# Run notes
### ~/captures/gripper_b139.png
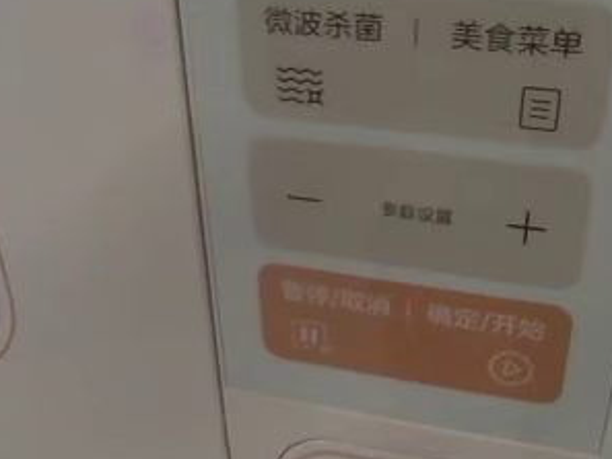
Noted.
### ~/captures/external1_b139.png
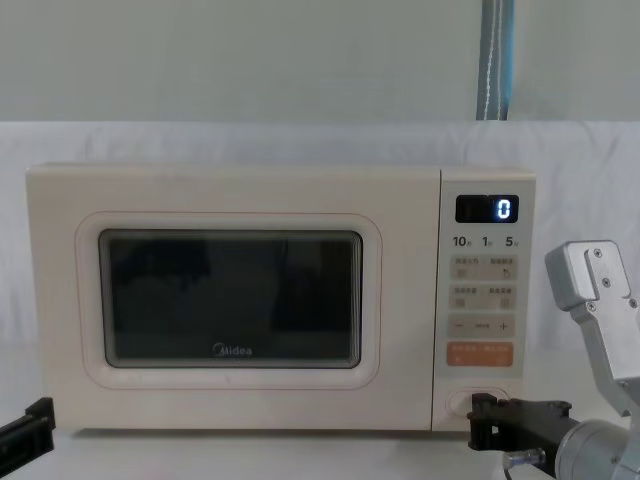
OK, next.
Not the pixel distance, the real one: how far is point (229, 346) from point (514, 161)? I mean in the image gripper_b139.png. roughly 2.9 inches
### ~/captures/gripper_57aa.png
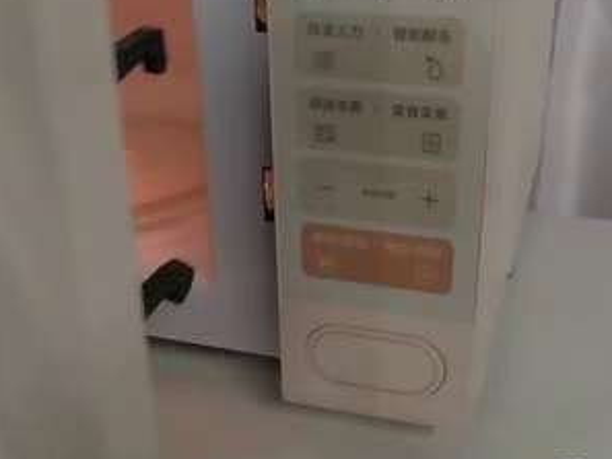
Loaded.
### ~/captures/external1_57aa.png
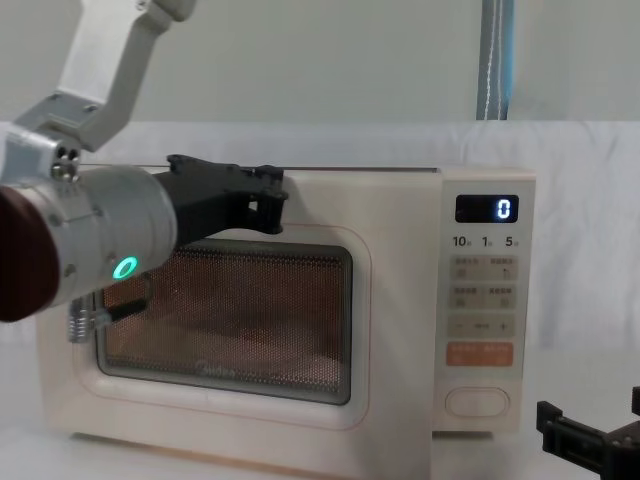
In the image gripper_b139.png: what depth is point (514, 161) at About 5.1 inches from the camera.
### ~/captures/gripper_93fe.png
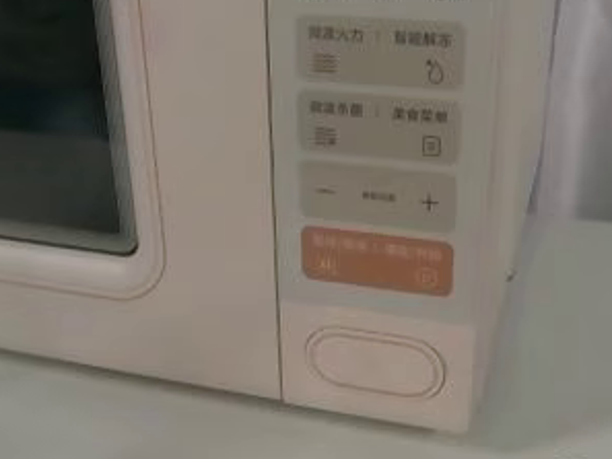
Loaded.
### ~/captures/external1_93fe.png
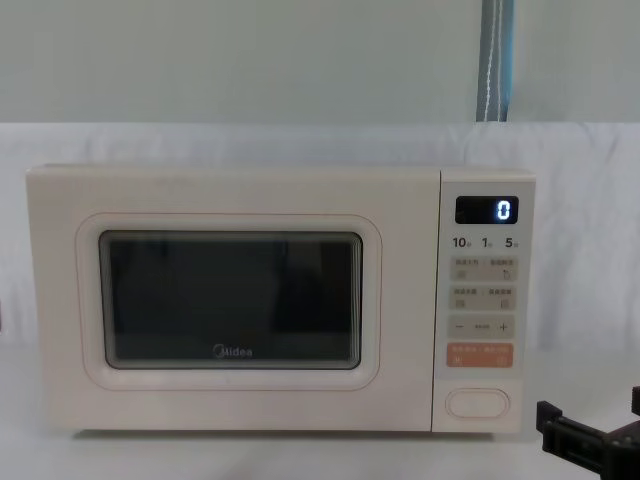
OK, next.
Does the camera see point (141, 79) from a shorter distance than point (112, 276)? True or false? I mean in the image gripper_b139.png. True.
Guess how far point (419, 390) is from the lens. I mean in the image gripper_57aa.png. I'd say 12.8 inches.
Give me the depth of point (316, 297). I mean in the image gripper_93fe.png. About 12.7 inches.
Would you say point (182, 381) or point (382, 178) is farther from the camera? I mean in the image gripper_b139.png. Point (182, 381), I'd say.
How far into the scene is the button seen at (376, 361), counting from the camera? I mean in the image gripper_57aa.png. Close to 12.8 inches.
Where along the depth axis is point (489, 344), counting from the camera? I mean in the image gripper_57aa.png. Maybe 13.9 inches.
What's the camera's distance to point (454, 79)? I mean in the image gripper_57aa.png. I'd estimate 10.6 inches.
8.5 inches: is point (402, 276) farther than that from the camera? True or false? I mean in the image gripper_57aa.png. True.
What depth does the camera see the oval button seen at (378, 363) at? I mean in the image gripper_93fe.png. Its depth is about 12.8 inches.
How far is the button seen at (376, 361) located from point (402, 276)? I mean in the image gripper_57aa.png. Best guess: 1.6 inches.
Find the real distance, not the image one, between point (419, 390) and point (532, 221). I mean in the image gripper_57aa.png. About 9.6 inches, straight-line.
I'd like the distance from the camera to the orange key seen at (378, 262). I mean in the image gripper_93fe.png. Close to 12.1 inches.
